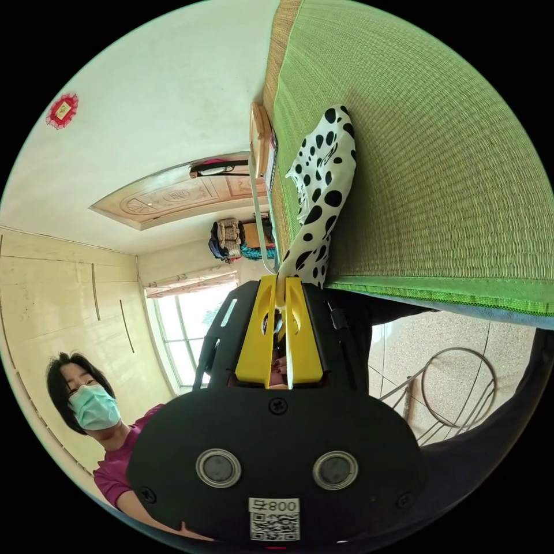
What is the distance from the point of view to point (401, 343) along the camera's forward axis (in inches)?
27.88

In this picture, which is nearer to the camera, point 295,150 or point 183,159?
point 295,150

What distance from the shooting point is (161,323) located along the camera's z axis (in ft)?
10.602

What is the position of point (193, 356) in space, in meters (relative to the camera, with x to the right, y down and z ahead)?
(-1.990, 1.799, 3.368)

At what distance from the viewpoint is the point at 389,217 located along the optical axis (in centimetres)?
15.5

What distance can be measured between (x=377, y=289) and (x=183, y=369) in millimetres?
4608

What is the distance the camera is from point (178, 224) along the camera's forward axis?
2074 millimetres

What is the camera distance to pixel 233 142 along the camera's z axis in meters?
0.878

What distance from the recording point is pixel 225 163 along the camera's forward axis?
104.8 centimetres

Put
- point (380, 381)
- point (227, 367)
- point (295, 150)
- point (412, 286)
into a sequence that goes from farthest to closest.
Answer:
point (380, 381) > point (295, 150) > point (412, 286) > point (227, 367)

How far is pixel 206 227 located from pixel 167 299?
2040 millimetres

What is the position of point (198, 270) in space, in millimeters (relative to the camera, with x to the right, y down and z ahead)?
(-1535, -228, 2971)

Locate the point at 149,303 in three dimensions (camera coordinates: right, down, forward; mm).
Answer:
(-2883, 498, 2982)

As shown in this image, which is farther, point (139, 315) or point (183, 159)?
point (139, 315)

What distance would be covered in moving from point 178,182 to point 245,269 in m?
2.038

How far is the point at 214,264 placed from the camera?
2.997m

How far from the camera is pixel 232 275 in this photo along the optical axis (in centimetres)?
302.1

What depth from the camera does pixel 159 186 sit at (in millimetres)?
1145

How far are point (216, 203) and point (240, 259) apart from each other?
125.3cm

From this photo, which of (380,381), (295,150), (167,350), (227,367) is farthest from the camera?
(167,350)

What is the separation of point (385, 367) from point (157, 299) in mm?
4219

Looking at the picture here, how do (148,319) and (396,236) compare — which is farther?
(148,319)

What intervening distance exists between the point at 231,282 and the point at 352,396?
311.5 cm
